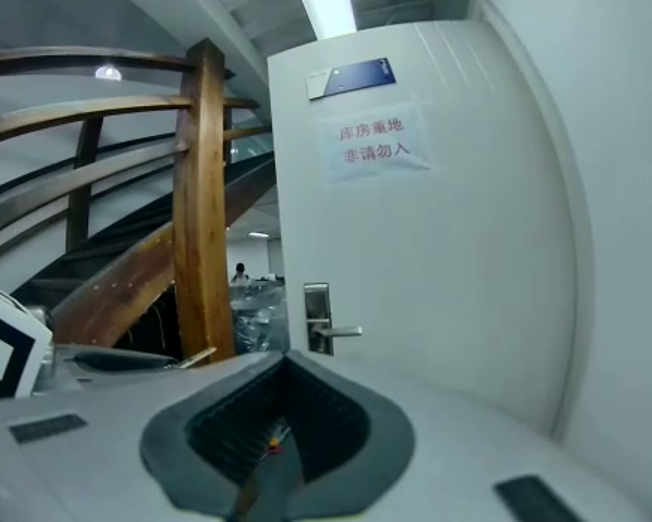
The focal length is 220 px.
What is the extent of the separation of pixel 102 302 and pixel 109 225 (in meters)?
1.485

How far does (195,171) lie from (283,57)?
547 millimetres

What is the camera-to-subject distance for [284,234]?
65.1 cm

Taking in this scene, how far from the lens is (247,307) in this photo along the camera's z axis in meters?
1.223

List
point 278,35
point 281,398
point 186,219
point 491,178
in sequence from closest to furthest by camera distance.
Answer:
point 281,398, point 491,178, point 186,219, point 278,35

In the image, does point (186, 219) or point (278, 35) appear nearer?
point (186, 219)

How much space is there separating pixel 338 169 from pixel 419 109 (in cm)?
30.5

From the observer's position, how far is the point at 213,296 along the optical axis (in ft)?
2.428

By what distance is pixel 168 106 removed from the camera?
1.919ft

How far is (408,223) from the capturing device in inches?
23.24

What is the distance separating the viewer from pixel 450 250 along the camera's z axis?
573mm

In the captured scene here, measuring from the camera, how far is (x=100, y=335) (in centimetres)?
43.6

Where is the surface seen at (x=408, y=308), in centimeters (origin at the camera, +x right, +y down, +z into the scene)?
(22.1, 12.8, 59.7)

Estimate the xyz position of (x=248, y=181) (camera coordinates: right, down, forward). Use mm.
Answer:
(-479, -500, 1308)

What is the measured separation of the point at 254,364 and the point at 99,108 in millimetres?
751

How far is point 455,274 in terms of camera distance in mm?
573

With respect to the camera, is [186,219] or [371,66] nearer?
[371,66]

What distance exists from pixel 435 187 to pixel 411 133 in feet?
0.552

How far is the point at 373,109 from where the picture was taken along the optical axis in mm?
591

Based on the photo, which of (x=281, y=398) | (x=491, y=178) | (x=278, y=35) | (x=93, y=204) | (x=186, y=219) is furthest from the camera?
(x=93, y=204)

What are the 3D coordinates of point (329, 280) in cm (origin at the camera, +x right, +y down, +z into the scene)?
(1.1, 5.4, 63.2)

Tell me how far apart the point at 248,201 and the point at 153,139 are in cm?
150.0

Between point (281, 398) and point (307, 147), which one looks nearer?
point (281, 398)
